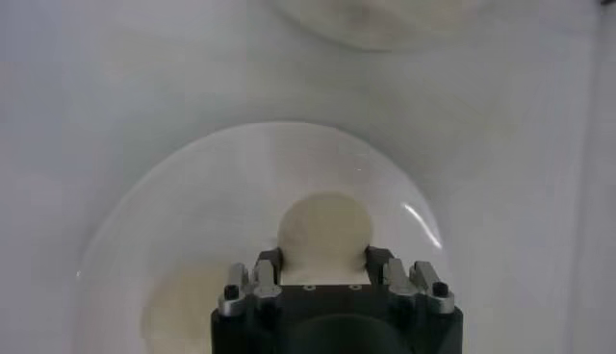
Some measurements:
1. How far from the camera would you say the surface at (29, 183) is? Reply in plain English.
Around 26.0 centimetres.
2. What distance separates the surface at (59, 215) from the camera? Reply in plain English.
About 26.5 centimetres.
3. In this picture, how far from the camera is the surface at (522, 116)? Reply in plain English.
It's roughly 40.2 centimetres from the lens.
